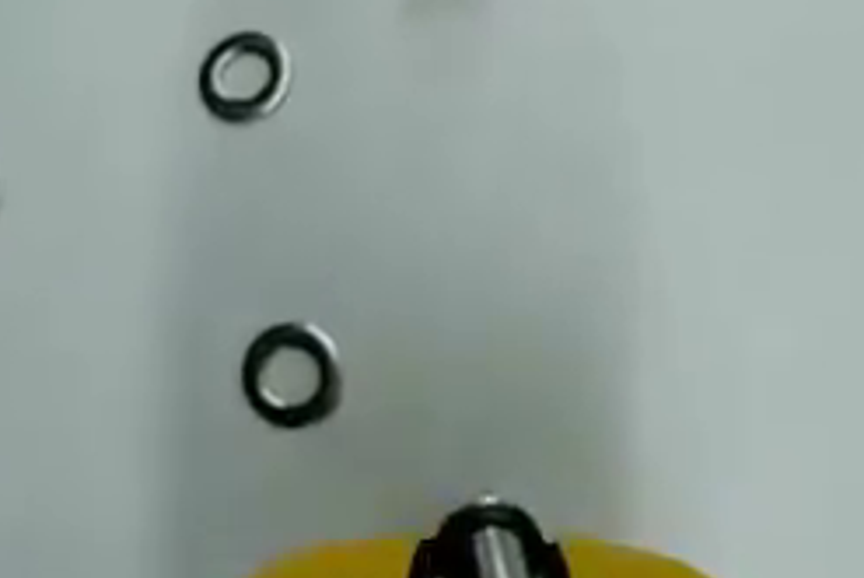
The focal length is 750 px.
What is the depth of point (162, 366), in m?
0.132
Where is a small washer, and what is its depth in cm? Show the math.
Location: (285, 341)
Opposite edges: (292, 324), (292, 425)
Size in the image = 425 − 324 = 101 px
Actual size ≈ 1.9 cm
Distance = focal length × actual size ÷ size in the image = 750 × 1.9 ÷ 101 = 14.1 cm
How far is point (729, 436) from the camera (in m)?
0.129
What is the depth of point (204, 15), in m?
0.146
